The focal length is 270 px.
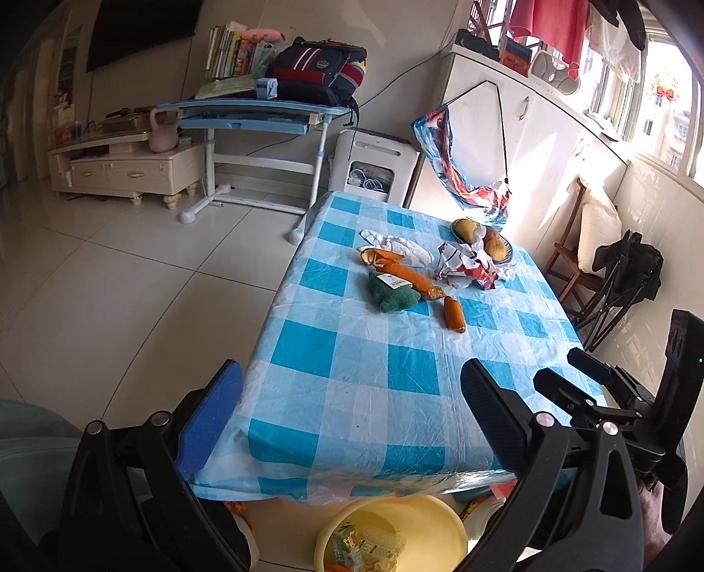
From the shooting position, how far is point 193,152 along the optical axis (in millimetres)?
1100

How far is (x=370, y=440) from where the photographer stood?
194 millimetres

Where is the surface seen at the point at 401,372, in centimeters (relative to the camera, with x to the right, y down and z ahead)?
(5.0, 8.5, 25.5)

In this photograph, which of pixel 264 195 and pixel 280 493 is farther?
pixel 264 195

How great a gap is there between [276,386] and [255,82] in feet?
3.11

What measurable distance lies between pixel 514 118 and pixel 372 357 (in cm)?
120.7

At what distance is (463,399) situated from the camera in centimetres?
24.1

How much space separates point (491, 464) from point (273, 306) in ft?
0.92

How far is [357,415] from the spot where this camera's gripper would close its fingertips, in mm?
109

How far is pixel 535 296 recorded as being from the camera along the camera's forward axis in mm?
422

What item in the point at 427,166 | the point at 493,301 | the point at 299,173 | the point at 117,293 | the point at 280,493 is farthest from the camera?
the point at 299,173

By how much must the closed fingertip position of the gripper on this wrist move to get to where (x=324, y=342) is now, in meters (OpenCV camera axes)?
(-0.026, 0.022, 0.132)

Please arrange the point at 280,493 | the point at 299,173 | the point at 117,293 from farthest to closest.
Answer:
the point at 299,173 → the point at 117,293 → the point at 280,493

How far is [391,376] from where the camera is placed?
249 mm

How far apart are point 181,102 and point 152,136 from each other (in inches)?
13.64

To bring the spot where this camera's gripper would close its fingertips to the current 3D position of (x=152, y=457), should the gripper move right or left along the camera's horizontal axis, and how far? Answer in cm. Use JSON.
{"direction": "left", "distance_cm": 5.2}

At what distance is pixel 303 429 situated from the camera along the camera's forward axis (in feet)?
0.62

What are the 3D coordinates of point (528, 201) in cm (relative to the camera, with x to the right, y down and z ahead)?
(88.8, -42.0, 109.7)

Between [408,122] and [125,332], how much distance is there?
58.13 inches

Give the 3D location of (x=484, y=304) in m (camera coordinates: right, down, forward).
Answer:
(0.201, 0.028, 0.372)

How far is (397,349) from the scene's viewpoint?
0.28 metres

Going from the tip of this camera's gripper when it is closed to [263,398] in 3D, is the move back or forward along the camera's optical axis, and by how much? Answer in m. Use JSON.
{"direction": "forward", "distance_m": 0.072}

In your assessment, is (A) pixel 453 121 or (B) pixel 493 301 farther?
(A) pixel 453 121

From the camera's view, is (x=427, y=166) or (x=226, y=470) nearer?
(x=226, y=470)

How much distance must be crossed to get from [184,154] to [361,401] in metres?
1.39

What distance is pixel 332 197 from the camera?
1.710 ft

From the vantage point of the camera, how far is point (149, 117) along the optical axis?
0.89 meters
